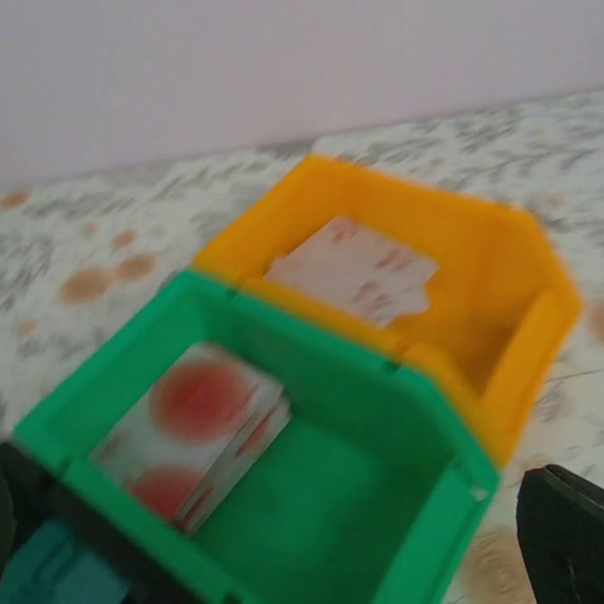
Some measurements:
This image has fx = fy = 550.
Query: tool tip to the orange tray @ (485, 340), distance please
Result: 26.8 centimeters.
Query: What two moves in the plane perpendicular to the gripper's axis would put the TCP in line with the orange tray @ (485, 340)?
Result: Right by 13.3 centimeters; down by 8.8 centimeters.
